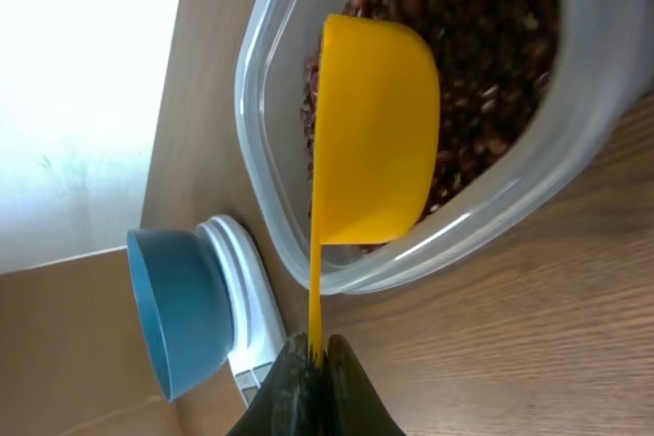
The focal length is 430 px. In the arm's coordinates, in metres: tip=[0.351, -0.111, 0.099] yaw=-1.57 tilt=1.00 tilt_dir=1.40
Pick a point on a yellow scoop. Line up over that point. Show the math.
Yellow scoop: pixel (378, 81)
Going straight down, the gripper lands at: (581, 248)
Gap right in the image ≈ -0.017 m
Gap up in the image ≈ 0.058 m
Image right, in the arm's axes = (cos(yaw), sin(yaw)) = (cos(-1.57), sin(-1.57)) = (0.001, -1.000)
Image up, in the arm's axes = (-sin(yaw), cos(yaw)) = (1.000, 0.001)
Move = gap right × image right + gap up × image up = -0.017 × (0.001, -1.000) + 0.058 × (1.000, 0.001) = (0.058, 0.017) m
Goal = tip + move = (0.351, -0.111) + (0.058, 0.017) = (0.409, -0.094) m
Distance to move = √(0.058² + 0.017²) = 0.060 m
Lined up before moving (within 0.02 m)? 0.060 ≥ 0.02, so no
